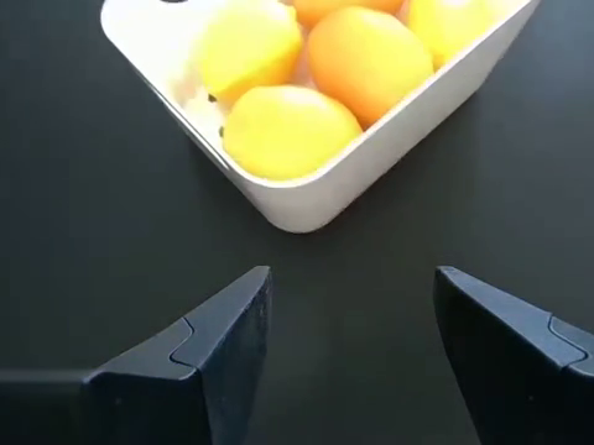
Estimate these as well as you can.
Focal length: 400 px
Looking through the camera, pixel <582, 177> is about 22.4 cm away.
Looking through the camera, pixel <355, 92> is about 20.2 cm away.
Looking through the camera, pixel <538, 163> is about 23.0 cm away.
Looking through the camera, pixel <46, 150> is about 26.3 cm away.
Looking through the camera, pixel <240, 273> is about 22.3 cm away.
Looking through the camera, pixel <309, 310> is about 21.2 cm away.
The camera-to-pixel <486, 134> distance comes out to 24.0 cm.
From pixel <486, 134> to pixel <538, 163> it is 3.5 cm.
